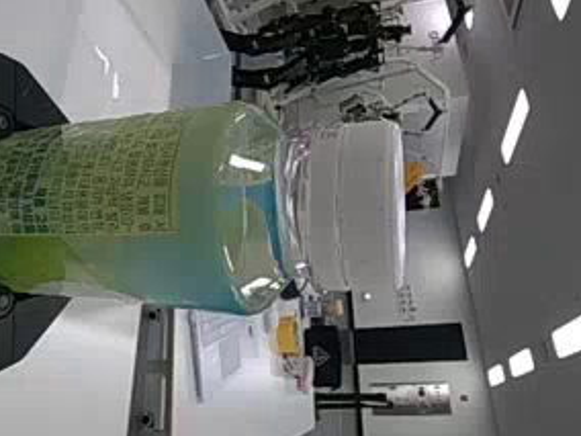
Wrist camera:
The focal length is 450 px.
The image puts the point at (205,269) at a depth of 10.0 centimeters.
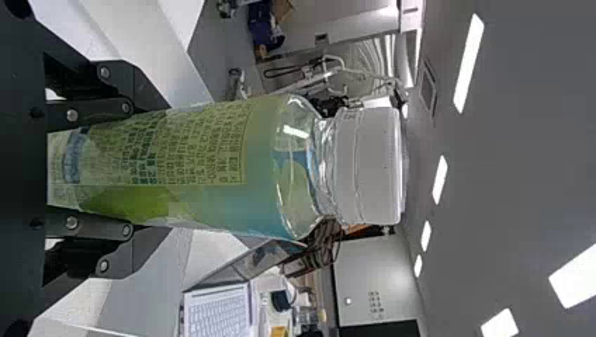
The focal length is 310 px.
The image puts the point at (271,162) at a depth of 9.6 centimeters.
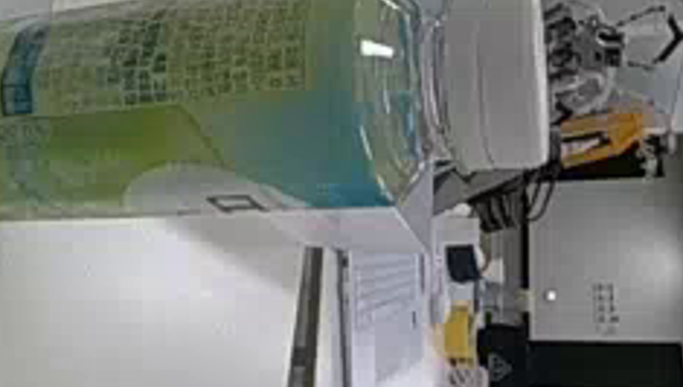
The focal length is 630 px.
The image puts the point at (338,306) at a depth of 78.8 centimeters.
